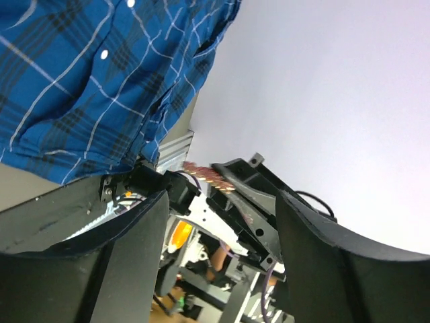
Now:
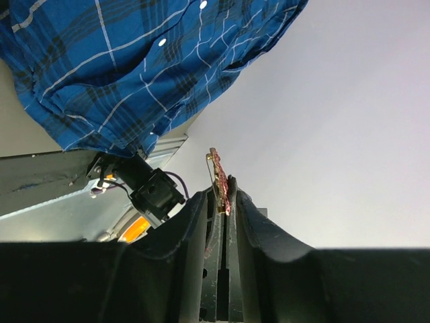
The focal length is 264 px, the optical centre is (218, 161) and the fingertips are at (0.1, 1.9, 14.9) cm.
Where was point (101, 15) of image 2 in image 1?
[22, 54]
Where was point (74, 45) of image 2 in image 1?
[13, 90]
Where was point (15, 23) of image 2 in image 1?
out of view
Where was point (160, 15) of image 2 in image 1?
[85, 30]
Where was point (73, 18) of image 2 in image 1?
out of view
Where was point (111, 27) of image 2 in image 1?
[40, 60]
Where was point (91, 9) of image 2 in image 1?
[6, 53]
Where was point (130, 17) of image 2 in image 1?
[53, 44]
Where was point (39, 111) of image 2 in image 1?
[16, 159]
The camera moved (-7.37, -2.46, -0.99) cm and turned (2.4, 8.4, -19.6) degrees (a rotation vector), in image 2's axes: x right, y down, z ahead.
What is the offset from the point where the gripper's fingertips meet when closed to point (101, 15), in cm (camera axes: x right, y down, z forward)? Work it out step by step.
Same point in image 1: (22, 54)
Lens distortion: small
Corrected for the turn = (22, 54) rotated by (-2.4, -8.4, 19.6) degrees = (14, -17)
Disparity in x = 14 - 101 = -87 px
Pixels from centre = 14 - 218 = -204 px
Depth = (focal length · move right - pixels from centre · move ahead) / disparity = (264 · (-7.37) - (-204) · (-0.99)) / (-87) = (-1945.68 - 201.96) / (-87) = -2147.64 / (-87) = 24.7 cm
Right of the camera ≈ -11.2 cm
Down from the camera ≈ -13.9 cm
Offset = (right, down, depth) - fingertips = (-11.2, -13.9, 24.7) - (0.1, 1.9, 14.9) = (-11.3, -15.8, 9.8) cm
Between the fingers? no
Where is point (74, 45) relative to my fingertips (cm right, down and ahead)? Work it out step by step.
Same point in image 1: (13, 90)
Lens distortion: small
Corrected for the turn = (13, 90) rotated by (-2.4, -8.4, 19.6) degrees = (-12, 15)
Disparity in x = -12 - 74 = -86 px
Pixels from centre = -12 - 218 = -230 px
Depth = (focal length · move right - pixels from centre · move ahead) / disparity = (264 · (-7.37) - (-230) · (-0.99)) / (-86) = (-1945.68 - 227.7) / (-86) = -2173.38 / (-86) = 25.3 cm
Right of the camera ≈ -14.1 cm
Down from the camera ≈ -11.3 cm
Offset = (right, down, depth) - fingertips = (-14.1, -11.3, 25.3) - (0.1, 1.9, 14.9) = (-14.2, -13.2, 10.4) cm
Between the fingers? no
